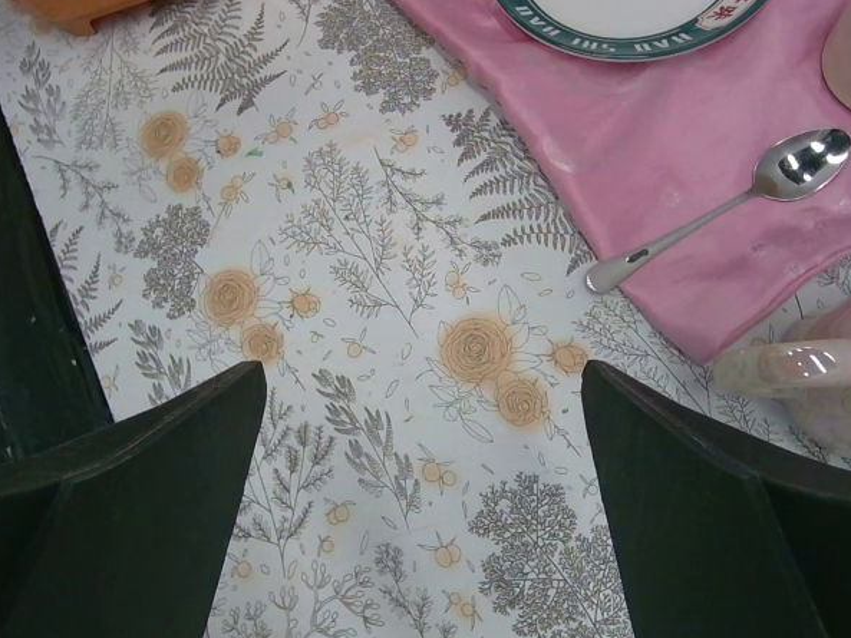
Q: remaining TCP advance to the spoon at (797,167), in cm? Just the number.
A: 18.5
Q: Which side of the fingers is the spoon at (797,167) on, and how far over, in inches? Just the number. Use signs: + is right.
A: 8.4
